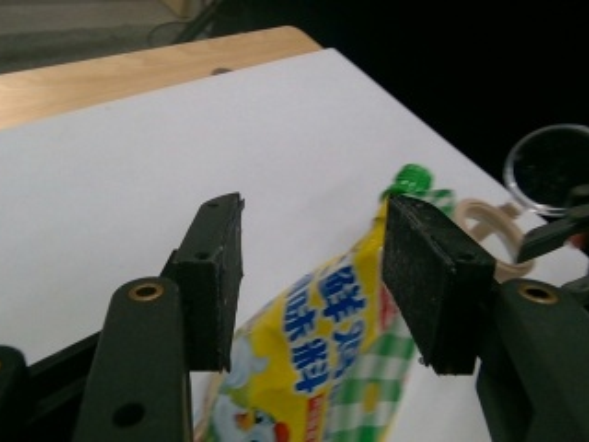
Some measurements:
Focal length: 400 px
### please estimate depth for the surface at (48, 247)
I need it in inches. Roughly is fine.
approximately 11 inches

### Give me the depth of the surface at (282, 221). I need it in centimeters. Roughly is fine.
approximately 39 centimeters

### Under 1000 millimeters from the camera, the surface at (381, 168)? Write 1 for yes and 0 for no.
1

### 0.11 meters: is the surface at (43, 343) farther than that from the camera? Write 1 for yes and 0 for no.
1

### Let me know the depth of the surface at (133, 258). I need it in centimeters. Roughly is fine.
approximately 30 centimeters

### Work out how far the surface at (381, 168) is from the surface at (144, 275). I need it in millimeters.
approximately 329 millimeters

